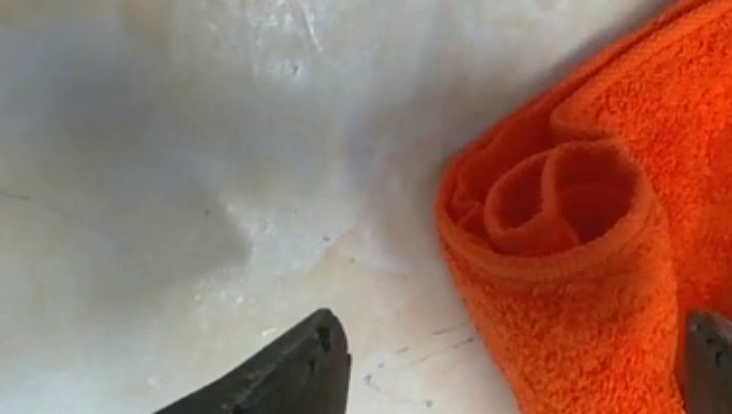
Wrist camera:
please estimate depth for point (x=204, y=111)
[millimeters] 152 mm
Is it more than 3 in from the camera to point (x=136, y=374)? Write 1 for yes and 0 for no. 1
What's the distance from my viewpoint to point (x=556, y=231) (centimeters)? 16.3 cm
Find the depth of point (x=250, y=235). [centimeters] 16.5 cm
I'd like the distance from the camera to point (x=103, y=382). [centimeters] 16.1 cm
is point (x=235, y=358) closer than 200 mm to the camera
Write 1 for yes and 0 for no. 1
